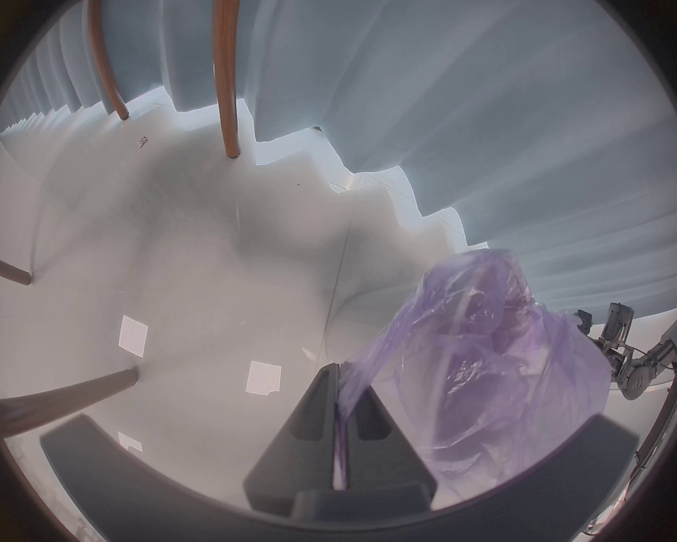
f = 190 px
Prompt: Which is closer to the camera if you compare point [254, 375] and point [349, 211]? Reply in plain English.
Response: Closer: point [254, 375]

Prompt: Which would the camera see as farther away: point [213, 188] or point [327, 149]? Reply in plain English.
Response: point [327, 149]

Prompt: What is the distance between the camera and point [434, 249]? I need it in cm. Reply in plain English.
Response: Depth: 45 cm.

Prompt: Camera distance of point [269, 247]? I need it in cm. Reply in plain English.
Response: Roughly 30 cm.

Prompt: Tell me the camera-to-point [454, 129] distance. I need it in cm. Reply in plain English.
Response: It's 25 cm away.

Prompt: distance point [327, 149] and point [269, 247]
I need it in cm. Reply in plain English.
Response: I get 26 cm.

